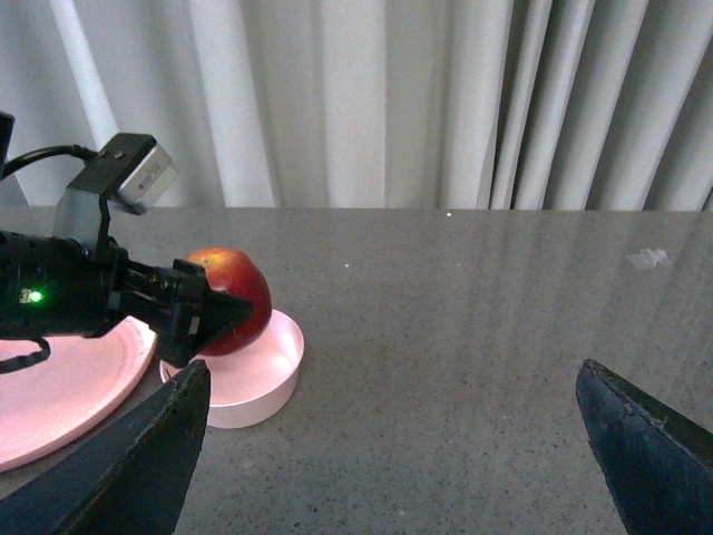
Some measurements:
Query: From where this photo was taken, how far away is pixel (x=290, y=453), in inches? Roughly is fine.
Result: It's about 14 in away.
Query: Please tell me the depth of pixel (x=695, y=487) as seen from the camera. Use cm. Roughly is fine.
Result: The camera is 7 cm from pixel (x=695, y=487).
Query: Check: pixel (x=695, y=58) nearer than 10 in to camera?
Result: No
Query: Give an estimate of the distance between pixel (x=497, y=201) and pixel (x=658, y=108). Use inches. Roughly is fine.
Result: I'd say 10 in.
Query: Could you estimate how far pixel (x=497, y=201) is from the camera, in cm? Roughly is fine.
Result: Depth: 70 cm.
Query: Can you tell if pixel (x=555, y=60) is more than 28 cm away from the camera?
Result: Yes
